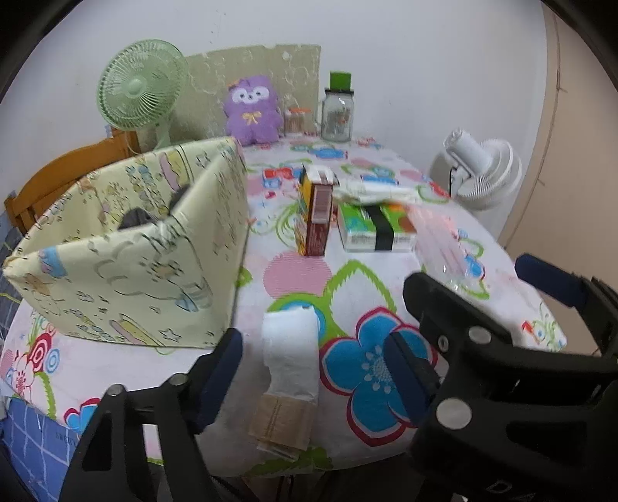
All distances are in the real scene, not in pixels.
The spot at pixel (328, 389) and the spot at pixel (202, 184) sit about 5 inches from each other.
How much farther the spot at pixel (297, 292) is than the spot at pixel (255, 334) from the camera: 1 inch.
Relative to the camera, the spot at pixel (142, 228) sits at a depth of 3 inches.
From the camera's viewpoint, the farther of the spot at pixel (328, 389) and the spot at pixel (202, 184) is the spot at pixel (328, 389).
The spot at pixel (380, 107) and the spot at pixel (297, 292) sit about 27 inches from each other.
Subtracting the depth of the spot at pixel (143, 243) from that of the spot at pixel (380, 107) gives 20 inches.
